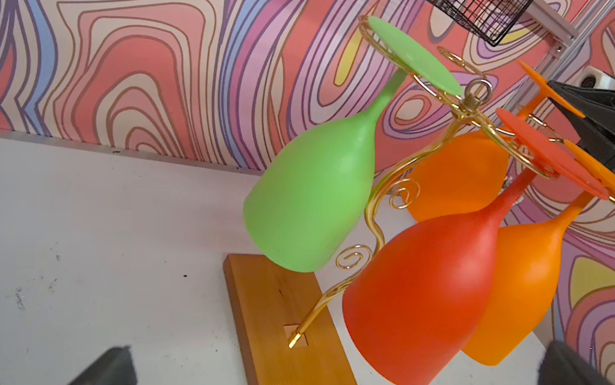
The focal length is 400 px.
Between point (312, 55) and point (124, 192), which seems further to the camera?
point (312, 55)

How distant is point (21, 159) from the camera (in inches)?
19.20

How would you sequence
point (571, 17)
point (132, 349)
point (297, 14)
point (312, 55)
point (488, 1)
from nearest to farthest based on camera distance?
1. point (132, 349)
2. point (297, 14)
3. point (312, 55)
4. point (488, 1)
5. point (571, 17)

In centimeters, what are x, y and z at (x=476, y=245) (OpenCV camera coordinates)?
(10.5, 2.9, 24.8)

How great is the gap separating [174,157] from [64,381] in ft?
1.152

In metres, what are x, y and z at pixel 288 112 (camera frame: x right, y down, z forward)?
(-0.031, -0.131, 0.683)

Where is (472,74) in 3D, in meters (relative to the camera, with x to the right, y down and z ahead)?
(0.341, -0.228, 0.789)

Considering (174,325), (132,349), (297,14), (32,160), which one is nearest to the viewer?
(132,349)

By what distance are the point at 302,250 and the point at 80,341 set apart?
0.229 meters

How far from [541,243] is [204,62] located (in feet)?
1.541

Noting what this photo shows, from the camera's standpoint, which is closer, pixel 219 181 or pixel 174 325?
pixel 174 325

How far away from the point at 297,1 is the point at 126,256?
38.5cm

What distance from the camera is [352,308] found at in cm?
29.1

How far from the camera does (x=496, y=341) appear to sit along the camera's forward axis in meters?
0.329

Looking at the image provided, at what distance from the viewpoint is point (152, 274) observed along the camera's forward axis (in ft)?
1.537

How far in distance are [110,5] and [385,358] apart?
18.47 inches

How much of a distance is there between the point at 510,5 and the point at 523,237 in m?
0.550

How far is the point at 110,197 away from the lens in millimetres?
513

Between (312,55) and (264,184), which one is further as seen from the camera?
(312,55)

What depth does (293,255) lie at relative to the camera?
31.3 centimetres

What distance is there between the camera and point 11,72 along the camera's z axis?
484 mm

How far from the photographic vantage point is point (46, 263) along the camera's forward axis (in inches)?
16.55

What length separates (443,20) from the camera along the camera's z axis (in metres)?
0.680
